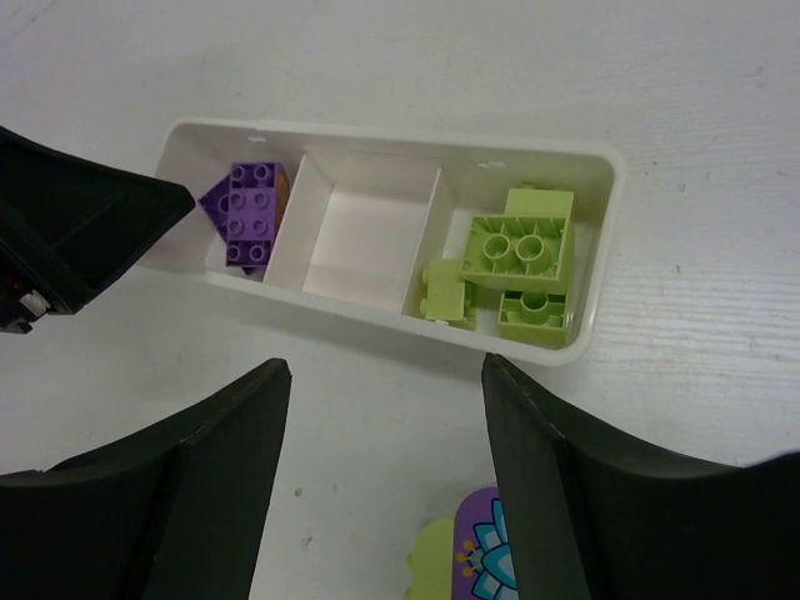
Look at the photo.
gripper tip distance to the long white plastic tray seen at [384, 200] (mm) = 180
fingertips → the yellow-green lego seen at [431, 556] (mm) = 126
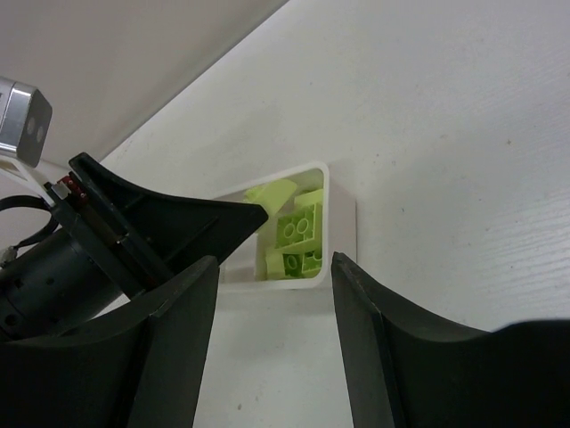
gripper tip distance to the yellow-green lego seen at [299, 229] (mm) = 139
